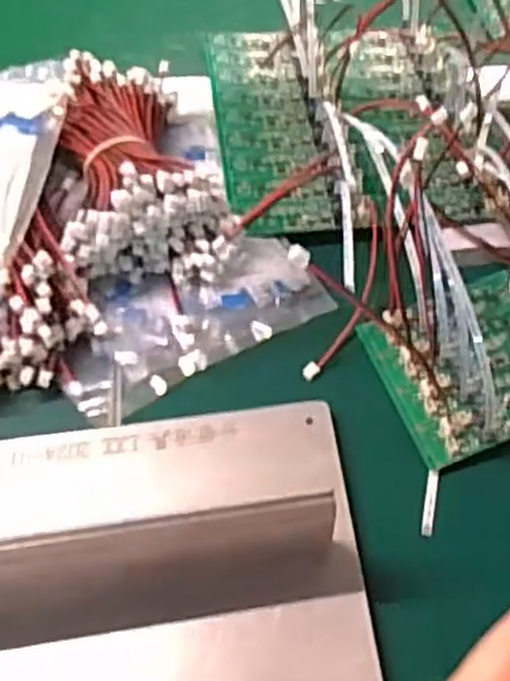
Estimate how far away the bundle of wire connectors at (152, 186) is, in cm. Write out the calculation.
Edge pixels: (91, 56), (91, 285)
Physical size ≈ 12.4 cm
Apparent size = 285 - 56 = 229 px
Focal length ≈ 770 px
Depth = focal length · physical size / apparent size = 770 · 12.4 / 229 = 41.7 cm
